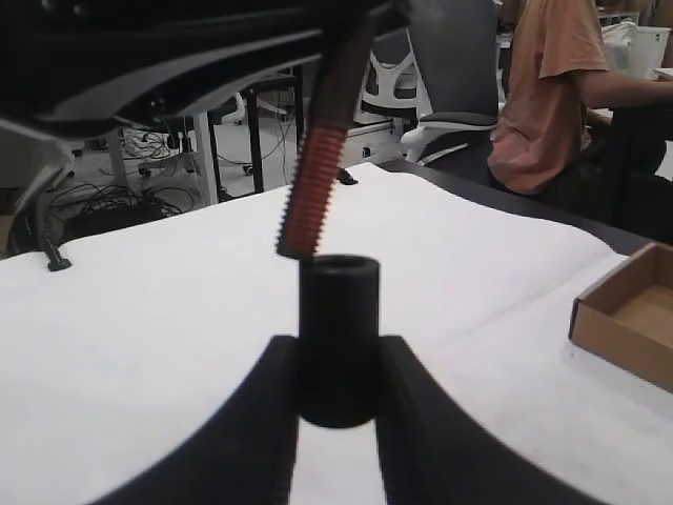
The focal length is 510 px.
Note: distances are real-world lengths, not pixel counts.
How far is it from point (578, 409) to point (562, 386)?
2.3cm

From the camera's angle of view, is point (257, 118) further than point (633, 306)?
Yes

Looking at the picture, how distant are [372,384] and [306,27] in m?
0.07

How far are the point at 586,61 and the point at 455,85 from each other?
0.52 meters

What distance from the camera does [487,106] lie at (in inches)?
70.43

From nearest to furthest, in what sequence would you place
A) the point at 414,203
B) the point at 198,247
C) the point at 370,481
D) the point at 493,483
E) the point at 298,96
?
1. the point at 493,483
2. the point at 370,481
3. the point at 198,247
4. the point at 414,203
5. the point at 298,96

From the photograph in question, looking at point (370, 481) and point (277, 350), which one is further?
point (370, 481)

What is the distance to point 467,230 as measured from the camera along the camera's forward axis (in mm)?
621

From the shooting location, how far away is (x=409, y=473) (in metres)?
0.08

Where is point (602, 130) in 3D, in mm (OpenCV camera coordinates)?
(736, -274, 1440)

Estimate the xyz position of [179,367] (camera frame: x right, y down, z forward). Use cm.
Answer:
(-12.2, 10.7, 40.4)

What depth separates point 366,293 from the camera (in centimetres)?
10.6

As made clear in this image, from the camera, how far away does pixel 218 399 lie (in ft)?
1.22

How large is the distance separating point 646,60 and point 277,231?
5235 mm

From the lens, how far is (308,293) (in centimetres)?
10.6

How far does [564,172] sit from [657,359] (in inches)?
47.43

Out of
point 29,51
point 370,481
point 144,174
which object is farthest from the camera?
point 144,174

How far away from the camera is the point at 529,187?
4.907 feet

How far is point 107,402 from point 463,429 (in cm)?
35.8

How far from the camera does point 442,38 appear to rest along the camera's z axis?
5.583ft

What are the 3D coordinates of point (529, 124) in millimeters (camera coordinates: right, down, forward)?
(540, -294, 1449)

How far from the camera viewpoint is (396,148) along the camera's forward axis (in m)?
3.38

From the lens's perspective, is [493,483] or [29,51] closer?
[493,483]
